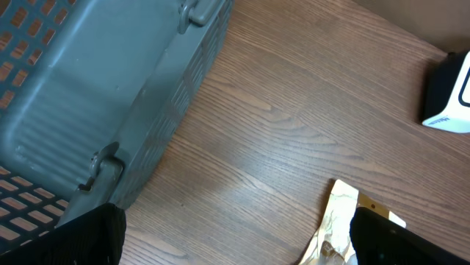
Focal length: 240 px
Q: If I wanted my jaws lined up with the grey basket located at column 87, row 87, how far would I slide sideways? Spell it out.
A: twenty-five centimetres left
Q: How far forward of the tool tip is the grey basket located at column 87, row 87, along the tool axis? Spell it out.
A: thirty-two centimetres
